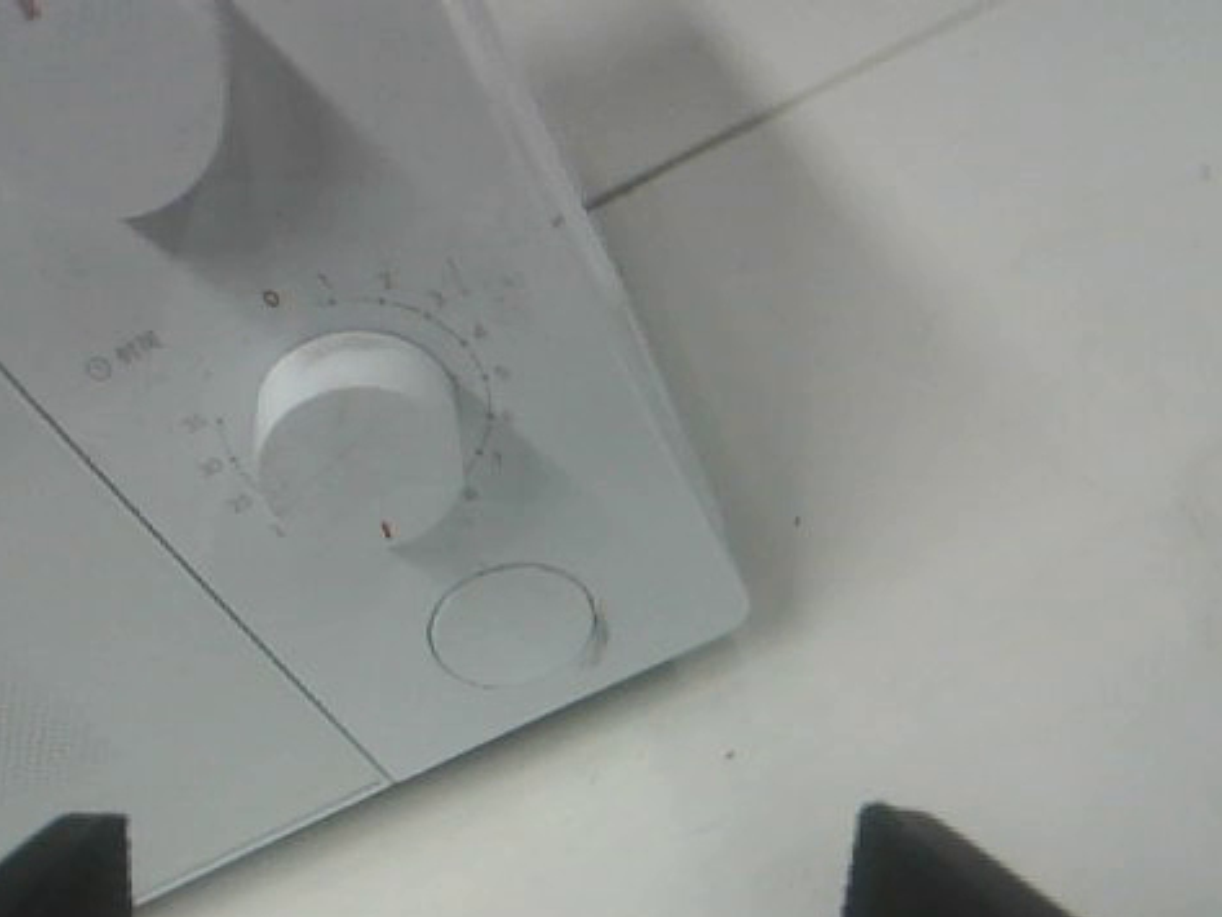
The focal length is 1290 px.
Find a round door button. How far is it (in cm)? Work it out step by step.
Pixel: (515, 626)
Edge pixels: (432, 652), (592, 599)
Size in the image = sqrt((592 - 432)^2 + (652 - 599)^2) = 169 px
Real size ≈ 3.6 cm
Distance from the camera = focal length * real size / size in the image = 1290 * 3.6 / 169 = 27.5 cm
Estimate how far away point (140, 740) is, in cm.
28.2
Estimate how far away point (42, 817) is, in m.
0.294
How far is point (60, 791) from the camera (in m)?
0.289
